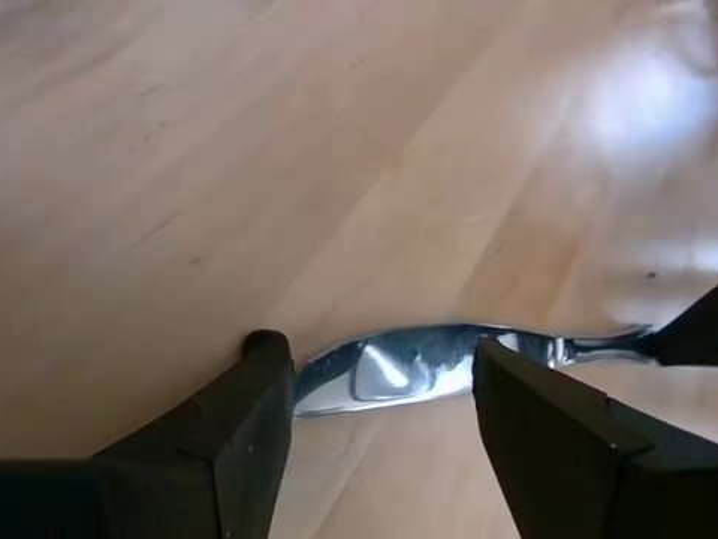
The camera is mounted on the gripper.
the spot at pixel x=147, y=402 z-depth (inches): 3.5
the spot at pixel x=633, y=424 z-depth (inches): 2.6
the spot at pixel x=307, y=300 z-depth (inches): 4.4
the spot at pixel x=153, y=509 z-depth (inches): 1.7
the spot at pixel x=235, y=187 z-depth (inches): 4.0
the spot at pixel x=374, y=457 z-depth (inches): 4.8
